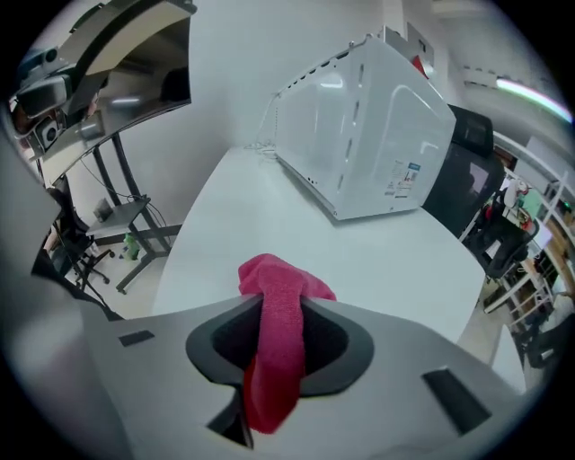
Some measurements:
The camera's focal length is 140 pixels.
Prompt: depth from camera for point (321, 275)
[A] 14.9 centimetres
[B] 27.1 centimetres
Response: A

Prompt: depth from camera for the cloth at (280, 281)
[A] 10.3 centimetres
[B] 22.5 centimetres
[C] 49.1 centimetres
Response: A

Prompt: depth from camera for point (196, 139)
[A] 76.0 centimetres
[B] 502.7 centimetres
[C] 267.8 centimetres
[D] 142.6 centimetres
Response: A

